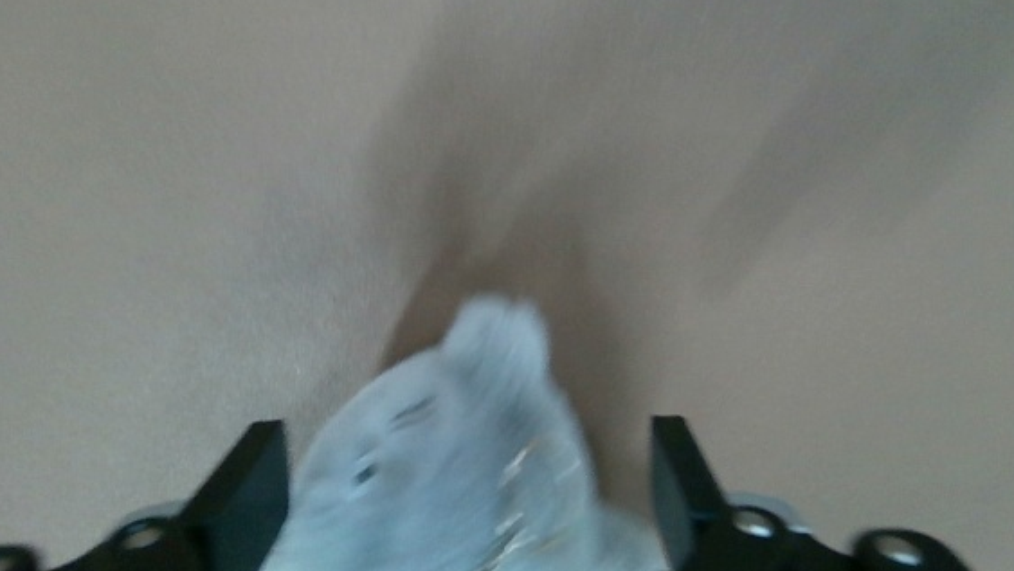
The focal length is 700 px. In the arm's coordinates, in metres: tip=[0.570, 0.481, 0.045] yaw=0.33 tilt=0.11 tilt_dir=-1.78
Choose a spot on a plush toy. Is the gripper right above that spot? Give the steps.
Plush toy: at (445, 490)
Where the gripper would land: (471, 426)
Offset right in the image: about -0.006 m
Offset up in the image: about -0.014 m
Image right, in the arm's axes = (cos(yaw), sin(yaw)) = (cos(0.33), sin(0.33)) = (0.946, 0.324)
Image up, in the arm's axes = (-sin(yaw), cos(yaw)) = (-0.324, 0.946)
Move = offset right * image right + offset up * image up = -0.006 * (0.946, 0.324) + (-0.014) * (-0.324, 0.946) = (-0.001, -0.015) m
Goal = tip + move = (0.570, 0.481) + (-0.001, -0.015) = (0.569, 0.466) m
Distance to move = sqrt((-0.001)^2 + (-0.015)^2) = 0.015 m
Lined up (within 0.02 m)? 0.015 < 0.02, so yes
